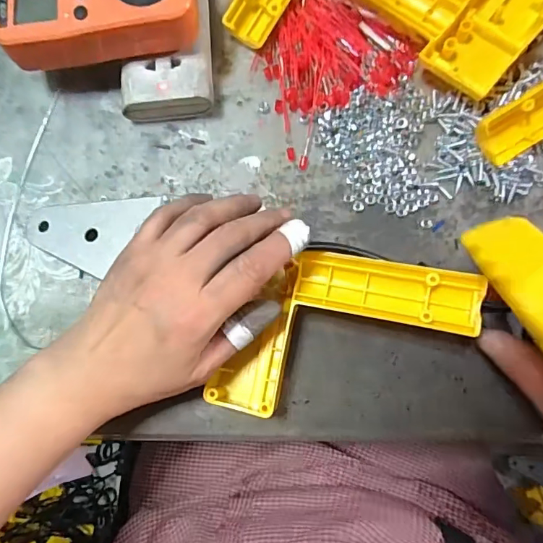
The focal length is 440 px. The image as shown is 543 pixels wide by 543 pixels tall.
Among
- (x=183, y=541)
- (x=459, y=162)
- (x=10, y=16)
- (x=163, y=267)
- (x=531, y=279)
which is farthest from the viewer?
(x=183, y=541)

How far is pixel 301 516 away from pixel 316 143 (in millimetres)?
305

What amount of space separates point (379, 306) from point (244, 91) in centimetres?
17.9

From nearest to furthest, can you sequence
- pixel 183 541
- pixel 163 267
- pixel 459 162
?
1. pixel 163 267
2. pixel 459 162
3. pixel 183 541

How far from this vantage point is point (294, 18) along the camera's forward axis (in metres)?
0.322

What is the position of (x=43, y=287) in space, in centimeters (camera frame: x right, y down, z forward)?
(-16.0, 1.1, 29.0)

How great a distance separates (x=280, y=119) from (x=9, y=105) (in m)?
0.201

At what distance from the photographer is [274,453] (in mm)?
451

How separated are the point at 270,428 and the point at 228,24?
276mm

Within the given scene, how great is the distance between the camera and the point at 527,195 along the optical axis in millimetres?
320

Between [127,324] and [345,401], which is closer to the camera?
[127,324]

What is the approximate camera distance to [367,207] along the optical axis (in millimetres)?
313

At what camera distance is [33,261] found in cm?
29.1

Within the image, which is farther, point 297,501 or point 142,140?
point 297,501

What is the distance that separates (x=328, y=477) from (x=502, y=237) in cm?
31.7

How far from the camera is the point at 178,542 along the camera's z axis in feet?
1.239

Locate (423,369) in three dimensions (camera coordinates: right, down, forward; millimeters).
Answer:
(94, 63, 297)

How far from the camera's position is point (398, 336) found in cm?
30.1

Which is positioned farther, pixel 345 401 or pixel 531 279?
pixel 345 401

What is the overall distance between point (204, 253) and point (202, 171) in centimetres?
10.5

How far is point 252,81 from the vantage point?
1.067ft

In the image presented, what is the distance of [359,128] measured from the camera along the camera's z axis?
31.5cm

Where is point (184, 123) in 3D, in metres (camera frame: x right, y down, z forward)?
(-0.065, -0.106, 0.317)
